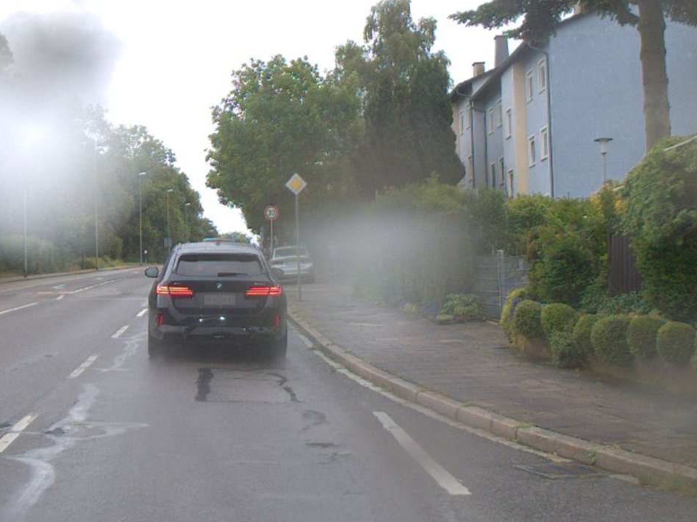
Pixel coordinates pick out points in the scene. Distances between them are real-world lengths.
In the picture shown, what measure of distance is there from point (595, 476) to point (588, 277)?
22.0 feet

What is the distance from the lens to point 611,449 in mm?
8807

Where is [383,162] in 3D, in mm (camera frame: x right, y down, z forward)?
(1670, -4511, 57776)

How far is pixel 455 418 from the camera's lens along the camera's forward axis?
11.1 metres

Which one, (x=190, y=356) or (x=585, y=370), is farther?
(x=190, y=356)

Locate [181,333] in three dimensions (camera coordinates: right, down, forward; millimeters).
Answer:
(-2092, 869, 14863)

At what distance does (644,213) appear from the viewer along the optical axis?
1295 cm

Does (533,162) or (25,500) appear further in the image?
(533,162)

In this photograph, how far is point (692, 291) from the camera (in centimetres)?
1196

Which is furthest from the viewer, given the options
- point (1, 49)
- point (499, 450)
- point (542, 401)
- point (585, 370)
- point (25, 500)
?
point (1, 49)

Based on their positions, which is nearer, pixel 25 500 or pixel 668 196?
pixel 25 500

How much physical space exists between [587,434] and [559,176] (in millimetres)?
39943

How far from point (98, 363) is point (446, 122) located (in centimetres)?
4194

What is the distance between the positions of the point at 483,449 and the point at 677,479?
5.83 ft

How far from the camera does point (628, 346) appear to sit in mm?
12384

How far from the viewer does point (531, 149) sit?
52.9 m

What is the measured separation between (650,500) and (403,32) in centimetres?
7364

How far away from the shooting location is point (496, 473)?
8.22 meters

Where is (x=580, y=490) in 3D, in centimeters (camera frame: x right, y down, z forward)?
(142, 135, 760)

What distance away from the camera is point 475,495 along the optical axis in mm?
7367

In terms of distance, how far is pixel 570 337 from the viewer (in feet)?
45.1

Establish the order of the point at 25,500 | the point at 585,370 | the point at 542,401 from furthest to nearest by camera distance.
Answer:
the point at 585,370
the point at 542,401
the point at 25,500

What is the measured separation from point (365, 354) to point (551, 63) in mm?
35229
